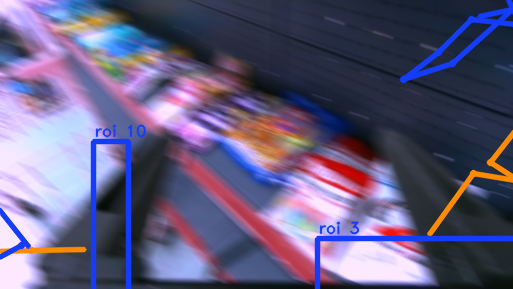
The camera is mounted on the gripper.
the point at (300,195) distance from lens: 459 mm
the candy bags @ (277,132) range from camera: 560 mm
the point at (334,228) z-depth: 416 mm
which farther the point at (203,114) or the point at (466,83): the point at (203,114)
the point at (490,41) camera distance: 356 mm
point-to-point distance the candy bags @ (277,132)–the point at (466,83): 321 mm
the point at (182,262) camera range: 909 mm
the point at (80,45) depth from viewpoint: 961 mm
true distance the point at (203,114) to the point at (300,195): 318 mm
